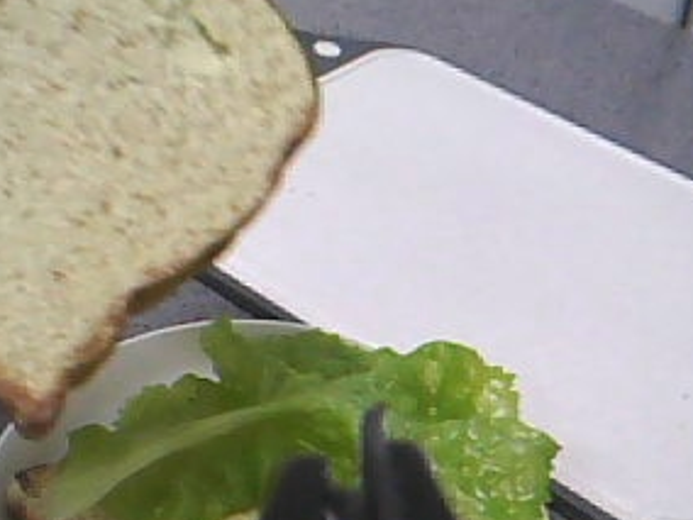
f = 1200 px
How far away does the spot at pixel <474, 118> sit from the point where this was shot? Roughly 25.2 in from the viewpoint.
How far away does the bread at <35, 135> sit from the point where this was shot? Roughly 12.2 in from the viewpoint.
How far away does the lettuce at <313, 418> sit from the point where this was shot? Roughly 15.2 in from the viewpoint.
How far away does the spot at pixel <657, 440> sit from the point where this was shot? Roughly 18.1 in from the viewpoint.
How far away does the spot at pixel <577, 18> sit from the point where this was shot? Roughly 30.5 in from the viewpoint.
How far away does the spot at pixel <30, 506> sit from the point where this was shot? Roughly 14.6 in from the viewpoint.
